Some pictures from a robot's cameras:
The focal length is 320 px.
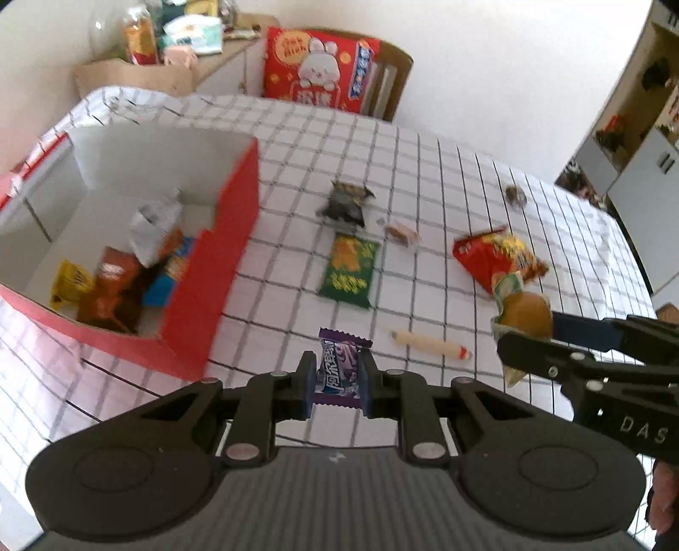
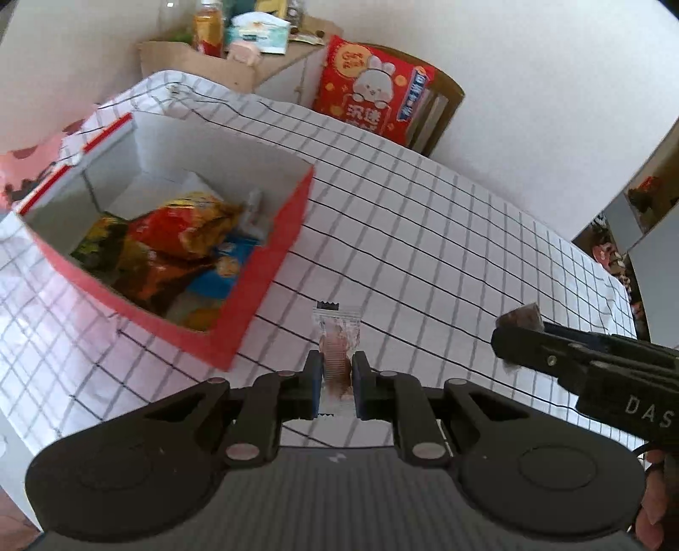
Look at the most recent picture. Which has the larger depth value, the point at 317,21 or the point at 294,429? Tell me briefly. The point at 317,21 is the farther one.
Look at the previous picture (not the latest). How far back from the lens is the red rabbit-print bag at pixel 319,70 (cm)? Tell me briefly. That's 82.3 cm.
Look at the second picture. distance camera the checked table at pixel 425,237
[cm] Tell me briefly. Roughly 44.8 cm.
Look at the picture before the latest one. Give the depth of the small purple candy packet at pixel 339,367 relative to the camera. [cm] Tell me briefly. I'd estimate 14.3 cm.
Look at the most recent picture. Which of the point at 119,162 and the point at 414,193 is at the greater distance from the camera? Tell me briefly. My answer is the point at 414,193.
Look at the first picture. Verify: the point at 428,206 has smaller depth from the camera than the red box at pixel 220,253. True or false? False.
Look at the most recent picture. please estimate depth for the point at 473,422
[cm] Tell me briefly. Looks like 6.7 cm.
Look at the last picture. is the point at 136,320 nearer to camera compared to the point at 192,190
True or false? True.
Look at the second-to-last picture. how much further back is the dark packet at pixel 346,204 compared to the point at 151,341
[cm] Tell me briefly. My estimate is 19.0 cm.
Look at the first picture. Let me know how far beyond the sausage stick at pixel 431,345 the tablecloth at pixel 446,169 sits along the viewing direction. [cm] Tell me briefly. 17.2 cm behind.
